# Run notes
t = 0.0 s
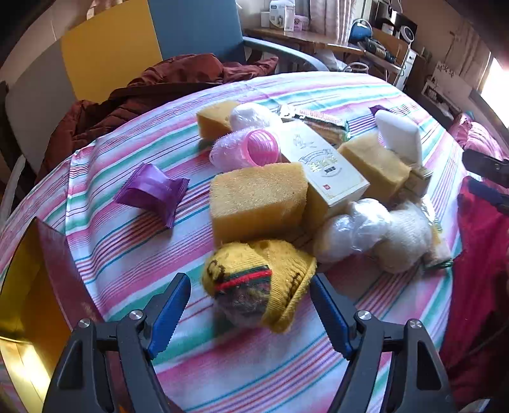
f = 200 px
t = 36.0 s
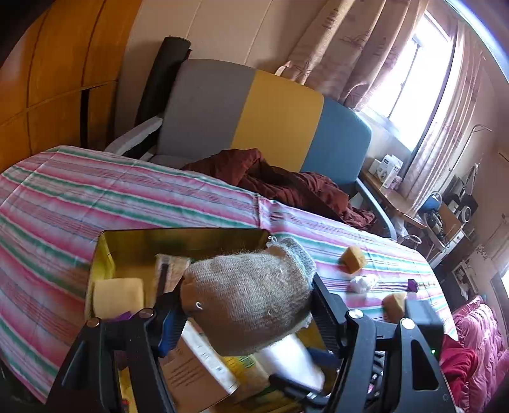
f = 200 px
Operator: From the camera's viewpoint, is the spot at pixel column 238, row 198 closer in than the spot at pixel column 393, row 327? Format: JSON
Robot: {"estimate": false}
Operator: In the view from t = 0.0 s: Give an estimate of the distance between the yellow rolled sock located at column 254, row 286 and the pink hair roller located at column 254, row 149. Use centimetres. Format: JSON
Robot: {"estimate_cm": 9.7}
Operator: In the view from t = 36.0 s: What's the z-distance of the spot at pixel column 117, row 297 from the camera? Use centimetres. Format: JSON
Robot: {"estimate_cm": 18.2}
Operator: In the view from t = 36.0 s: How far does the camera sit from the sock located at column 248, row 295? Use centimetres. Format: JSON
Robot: {"estimate_cm": 8.7}
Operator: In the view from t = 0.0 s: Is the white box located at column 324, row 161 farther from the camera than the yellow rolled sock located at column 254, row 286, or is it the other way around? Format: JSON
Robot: {"estimate": "white box"}
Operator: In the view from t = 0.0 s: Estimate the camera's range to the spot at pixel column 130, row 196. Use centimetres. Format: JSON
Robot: {"estimate_cm": 14.8}
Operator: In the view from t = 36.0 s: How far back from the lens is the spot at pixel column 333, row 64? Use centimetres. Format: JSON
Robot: {"estimate_cm": 76.6}
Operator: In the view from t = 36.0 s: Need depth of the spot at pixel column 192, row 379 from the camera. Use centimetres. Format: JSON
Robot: {"estimate_cm": 12.5}
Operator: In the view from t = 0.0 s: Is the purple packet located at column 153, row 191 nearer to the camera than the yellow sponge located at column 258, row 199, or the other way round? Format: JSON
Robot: {"estimate": "yellow sponge"}
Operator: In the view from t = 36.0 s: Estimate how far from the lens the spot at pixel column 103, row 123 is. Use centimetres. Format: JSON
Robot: {"estimate_cm": 86.0}
